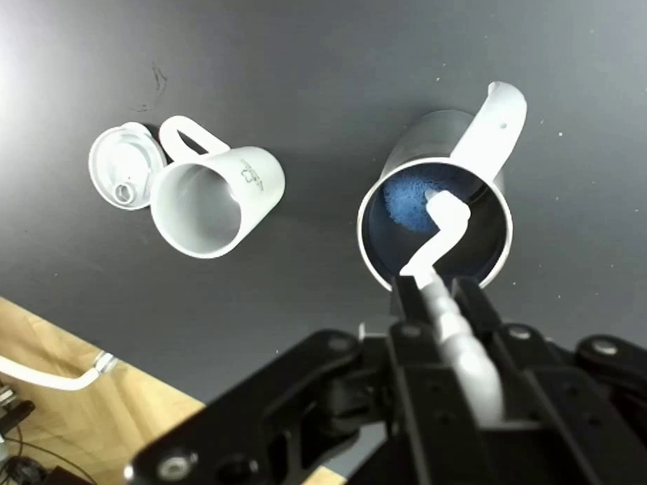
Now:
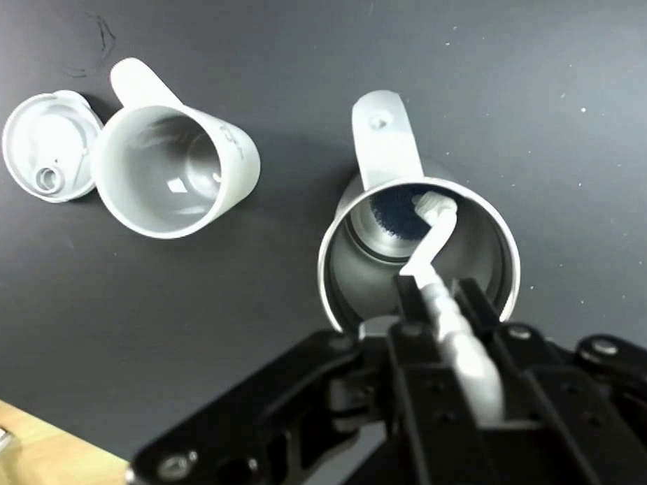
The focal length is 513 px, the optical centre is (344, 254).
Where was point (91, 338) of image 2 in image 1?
[164, 310]
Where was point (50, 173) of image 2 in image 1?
[124, 188]
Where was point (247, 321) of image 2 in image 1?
[281, 302]
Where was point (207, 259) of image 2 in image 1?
[247, 253]
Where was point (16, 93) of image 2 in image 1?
[96, 123]
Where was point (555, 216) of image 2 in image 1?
[535, 225]
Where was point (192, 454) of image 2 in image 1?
on the gripper
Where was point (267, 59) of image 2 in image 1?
[287, 94]
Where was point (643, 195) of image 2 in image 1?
[616, 207]
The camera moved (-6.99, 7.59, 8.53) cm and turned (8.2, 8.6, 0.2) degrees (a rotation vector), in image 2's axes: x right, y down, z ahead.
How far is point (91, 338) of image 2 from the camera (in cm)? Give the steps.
Same point in image 1: (164, 310)
Lens distortion: small
With the camera's turn undone = (164, 310) rotated by (-8.2, -8.6, -0.2) degrees = (66, 394)
Disparity in y = 394 − 338 = 56 px
Pixels from centre = 394 − 254 = 140 px
Depth = (focal length × move down − pixels from centre × move ahead) / disparity = (513 × 7.59 − 140 × 8.53) / 56 = (3893.67 − 1194.2) / 56 = 2699.47 / 56 = 48.2 cm
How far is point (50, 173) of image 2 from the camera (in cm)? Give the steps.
Same point in image 1: (124, 188)
Lens distortion: small
With the camera's turn undone = (124, 188) rotated by (-8.2, -8.6, -0.2) degrees = (28, 261)
Disparity in y = 261 − 173 = 88 px
Pixels from centre = 261 − 254 = 7 px
Depth = (focal length × move down − pixels from centre × move ahead) / disparity = (513 × 7.59 − 7 × 8.53) / 88 = (3893.67 − 59.71) / 88 = 3833.96 / 88 = 43.6 cm
